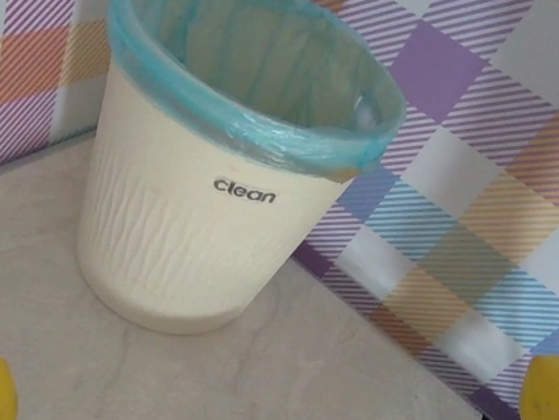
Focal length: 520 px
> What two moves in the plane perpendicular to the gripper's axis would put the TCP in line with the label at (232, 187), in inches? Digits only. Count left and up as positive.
0.9, -4.0
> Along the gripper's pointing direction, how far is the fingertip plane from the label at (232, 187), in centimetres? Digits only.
28.8
